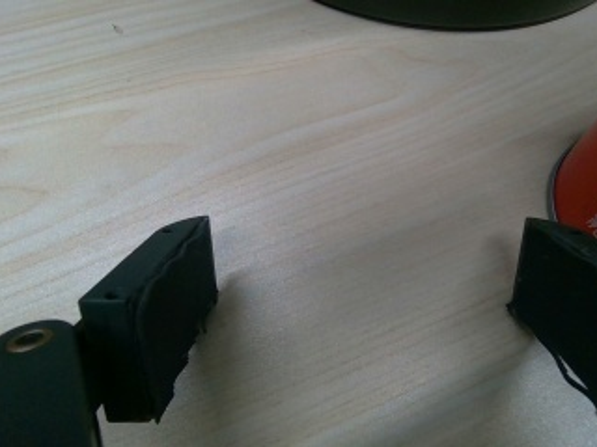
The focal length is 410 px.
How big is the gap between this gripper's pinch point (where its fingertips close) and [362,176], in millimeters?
24

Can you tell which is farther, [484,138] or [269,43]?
[269,43]

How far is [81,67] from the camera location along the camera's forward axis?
0.151 meters

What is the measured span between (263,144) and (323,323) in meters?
0.060

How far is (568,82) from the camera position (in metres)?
0.134

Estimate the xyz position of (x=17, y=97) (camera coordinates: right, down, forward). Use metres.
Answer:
(-0.095, -0.043, 0.146)

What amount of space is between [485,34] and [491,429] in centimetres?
13.6

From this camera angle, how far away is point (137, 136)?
13.4 centimetres

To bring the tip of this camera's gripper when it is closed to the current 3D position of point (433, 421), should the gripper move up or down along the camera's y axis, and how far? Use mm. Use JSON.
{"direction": "down", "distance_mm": 38}

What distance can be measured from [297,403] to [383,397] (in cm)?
2.0

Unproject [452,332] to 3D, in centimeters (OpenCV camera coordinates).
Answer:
(3.8, 2.7, 9.8)

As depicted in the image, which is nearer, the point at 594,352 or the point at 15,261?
the point at 594,352

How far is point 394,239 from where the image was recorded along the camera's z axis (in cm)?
11.1

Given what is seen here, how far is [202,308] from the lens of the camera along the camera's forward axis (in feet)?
0.278

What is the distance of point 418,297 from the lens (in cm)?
10.3

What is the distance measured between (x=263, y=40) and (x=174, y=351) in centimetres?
12.2

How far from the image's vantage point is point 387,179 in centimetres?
12.0

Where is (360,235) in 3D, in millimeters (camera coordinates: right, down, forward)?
(18, 3, 112)

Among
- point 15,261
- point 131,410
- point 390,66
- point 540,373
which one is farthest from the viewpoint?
point 390,66

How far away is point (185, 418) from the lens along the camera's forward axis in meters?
0.094

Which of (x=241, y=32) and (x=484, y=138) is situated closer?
(x=484, y=138)

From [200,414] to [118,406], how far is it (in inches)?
1.27

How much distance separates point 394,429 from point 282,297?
0.134 ft

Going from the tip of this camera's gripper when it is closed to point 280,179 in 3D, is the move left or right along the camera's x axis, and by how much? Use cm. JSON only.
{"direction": "left", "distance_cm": 2.4}

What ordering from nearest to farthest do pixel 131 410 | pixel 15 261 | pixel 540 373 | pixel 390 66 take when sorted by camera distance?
1. pixel 131 410
2. pixel 540 373
3. pixel 15 261
4. pixel 390 66

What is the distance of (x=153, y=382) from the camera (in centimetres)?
6.5

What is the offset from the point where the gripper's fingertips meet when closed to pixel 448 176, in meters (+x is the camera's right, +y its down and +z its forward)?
(0.026, -0.022, 0.007)
